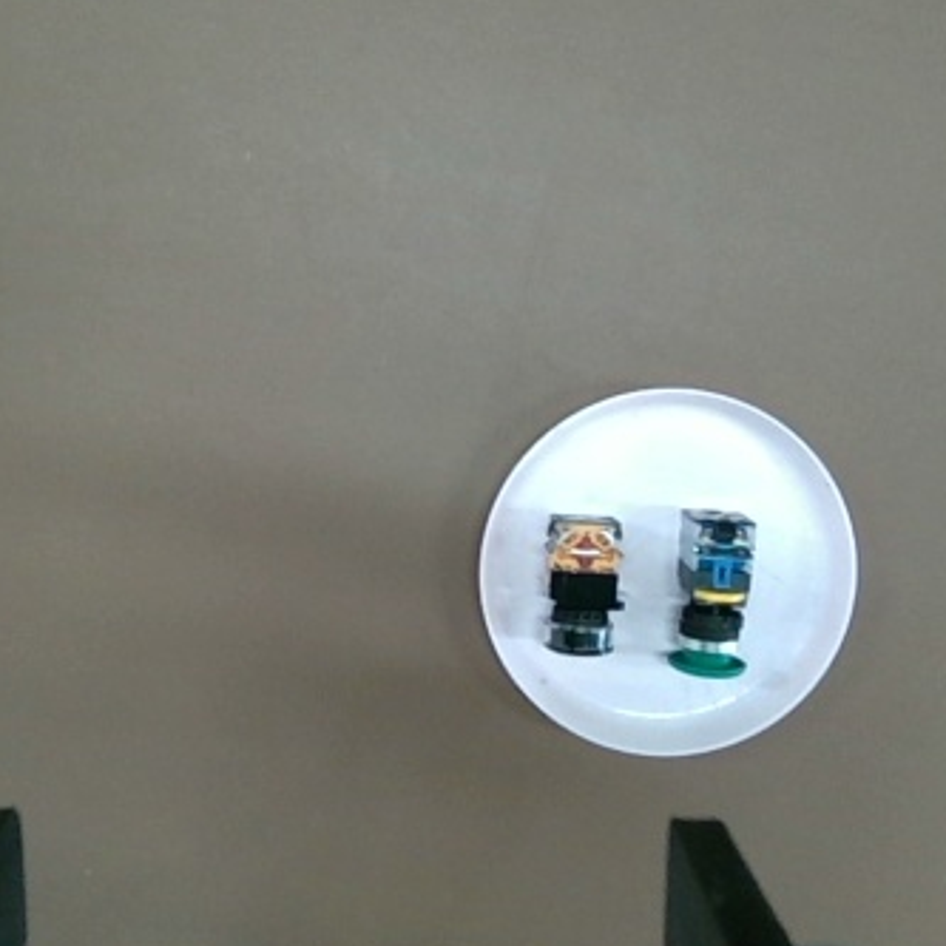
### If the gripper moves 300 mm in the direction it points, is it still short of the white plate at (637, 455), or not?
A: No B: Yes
B

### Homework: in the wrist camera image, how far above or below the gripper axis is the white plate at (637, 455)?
up by 9 mm

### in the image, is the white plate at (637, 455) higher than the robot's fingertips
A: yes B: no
A

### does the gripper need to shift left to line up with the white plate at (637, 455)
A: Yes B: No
B

